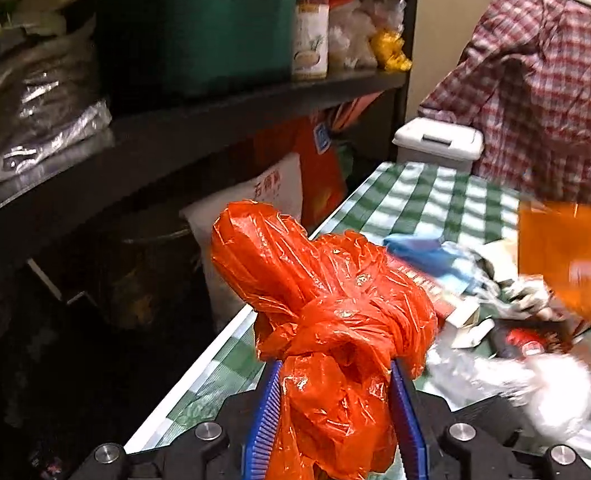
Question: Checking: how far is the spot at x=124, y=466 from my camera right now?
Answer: around 6.0 centimetres

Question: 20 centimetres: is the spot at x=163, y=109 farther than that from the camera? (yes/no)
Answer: yes

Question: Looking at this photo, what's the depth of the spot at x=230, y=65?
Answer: around 33.2 centimetres

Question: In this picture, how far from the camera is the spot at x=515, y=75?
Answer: around 65.8 centimetres

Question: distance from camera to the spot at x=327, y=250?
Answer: around 13.9 centimetres

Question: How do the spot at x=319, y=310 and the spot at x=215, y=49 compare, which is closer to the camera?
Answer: the spot at x=319, y=310

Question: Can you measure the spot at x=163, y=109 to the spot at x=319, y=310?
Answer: around 27.5 centimetres

